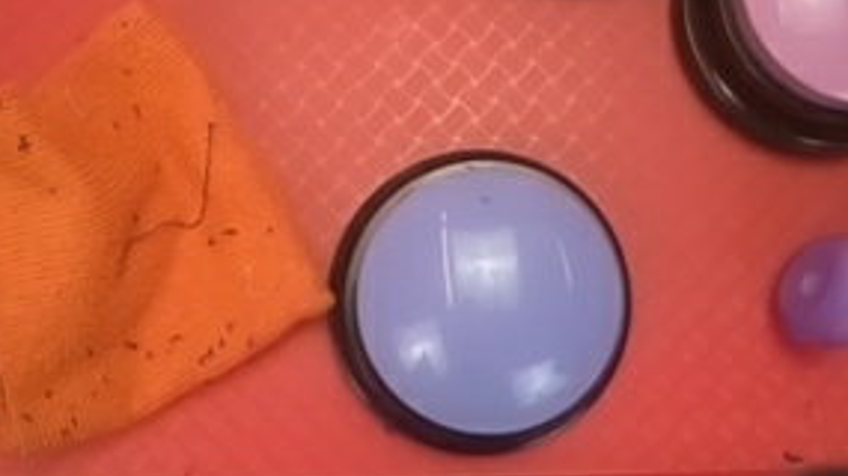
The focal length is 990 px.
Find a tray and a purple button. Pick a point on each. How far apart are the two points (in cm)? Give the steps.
Tray: at (388, 19), depth ≈ 29.7 cm
Purple button: at (480, 296), depth ≈ 26.0 cm
Difference across the image ≈ 8.6 cm
Depth difference = 29.7 - 26.0 = 3.7 cm
Total distance = sqrt(difference across the image^2 + depth difference^2) = sqrt(8.6^2 + 3.7^2) = 9.4 cm
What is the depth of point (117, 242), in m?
0.26
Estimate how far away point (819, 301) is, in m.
0.27
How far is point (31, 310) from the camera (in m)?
0.24
